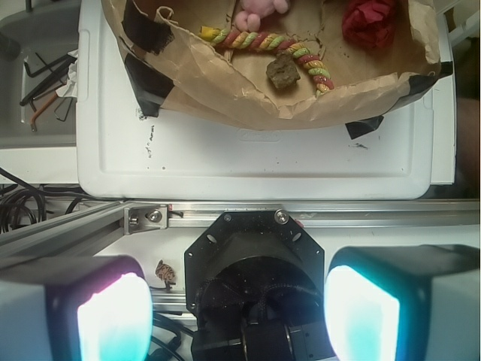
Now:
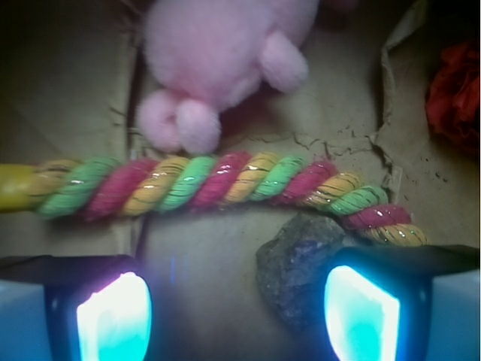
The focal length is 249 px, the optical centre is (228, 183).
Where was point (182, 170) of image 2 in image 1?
[247, 35]
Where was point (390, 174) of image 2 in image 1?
[320, 48]
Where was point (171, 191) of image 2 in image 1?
[243, 41]
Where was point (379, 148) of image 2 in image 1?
[317, 39]
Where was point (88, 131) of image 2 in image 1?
[218, 22]
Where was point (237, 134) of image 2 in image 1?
[266, 29]
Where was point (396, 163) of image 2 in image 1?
[323, 45]
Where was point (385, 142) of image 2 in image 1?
[320, 37]
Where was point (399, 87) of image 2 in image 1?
[330, 17]
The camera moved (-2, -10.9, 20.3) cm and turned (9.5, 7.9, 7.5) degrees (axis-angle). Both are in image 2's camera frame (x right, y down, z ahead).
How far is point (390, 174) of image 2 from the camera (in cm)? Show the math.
Match in image 1: (320, 48)
Lens distortion: too large to triangulate
Estimated depth: about 10.2 cm
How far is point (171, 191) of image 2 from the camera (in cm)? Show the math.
Match in image 1: (243, 41)
Lens distortion: small
Corrected for the turn = (243, 41) rotated by (-9.5, -7.9, -7.5) degrees = (194, 92)
Shift in y = 92 - 191 = -99 px
Pixels from centre = 92 - 183 = -91 px
Depth = (focal length * move down - pixels from centre * move ahead) / shift = (249 * (-10.9) - (-91) * 20.3) / (-99) = (-2714.1 - (-1847.3)) / (-99) = -866.8 / (-99) = 8.8 cm
